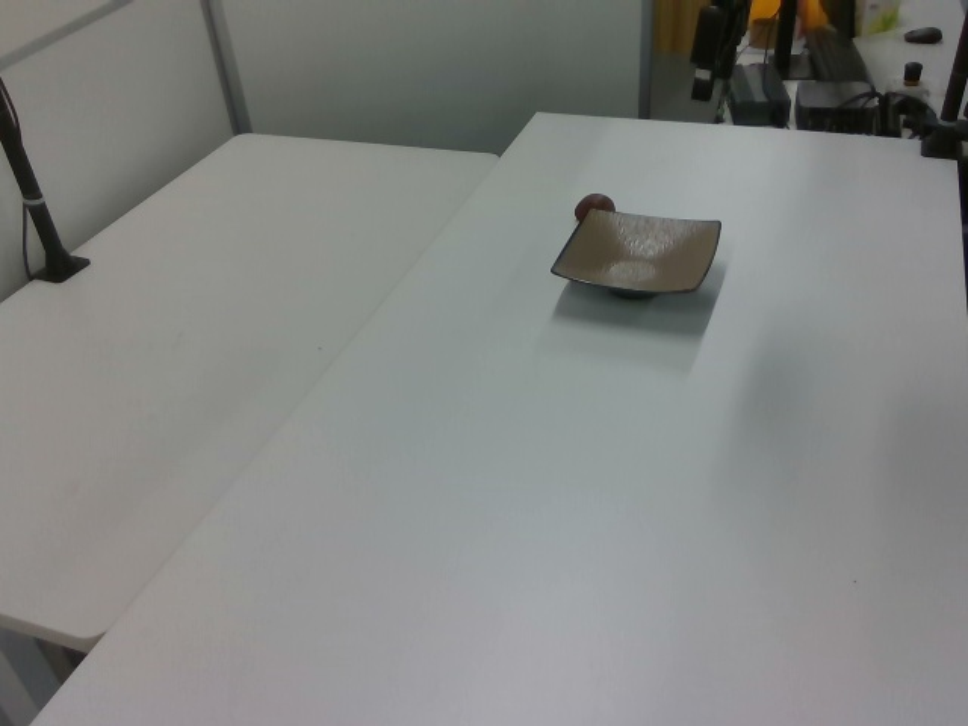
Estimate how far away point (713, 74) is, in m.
1.028
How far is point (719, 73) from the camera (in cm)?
111.6
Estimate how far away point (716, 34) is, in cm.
98.4
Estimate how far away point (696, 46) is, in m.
0.997
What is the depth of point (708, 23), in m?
0.983
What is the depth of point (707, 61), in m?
0.999
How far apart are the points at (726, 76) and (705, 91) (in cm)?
10.0
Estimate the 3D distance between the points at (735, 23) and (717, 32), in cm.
4.7
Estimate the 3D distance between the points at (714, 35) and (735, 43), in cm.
11.8
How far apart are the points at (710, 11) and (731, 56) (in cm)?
13.3
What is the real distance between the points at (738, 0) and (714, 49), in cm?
8.5
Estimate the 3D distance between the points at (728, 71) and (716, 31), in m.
0.136
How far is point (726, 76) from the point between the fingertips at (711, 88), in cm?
4.4
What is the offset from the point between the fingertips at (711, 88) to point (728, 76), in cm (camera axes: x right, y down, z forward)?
2.7, -2.3, 2.7
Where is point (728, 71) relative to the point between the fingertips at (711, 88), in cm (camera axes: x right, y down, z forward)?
2.6, -2.7, 2.5
